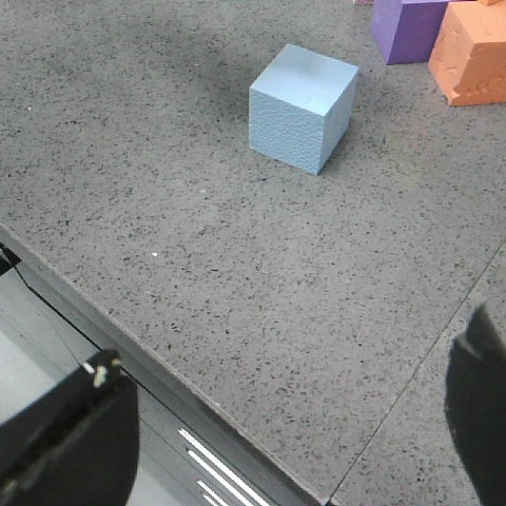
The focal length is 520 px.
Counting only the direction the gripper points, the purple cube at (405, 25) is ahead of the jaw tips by 39.3 cm.
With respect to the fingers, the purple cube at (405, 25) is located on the right.
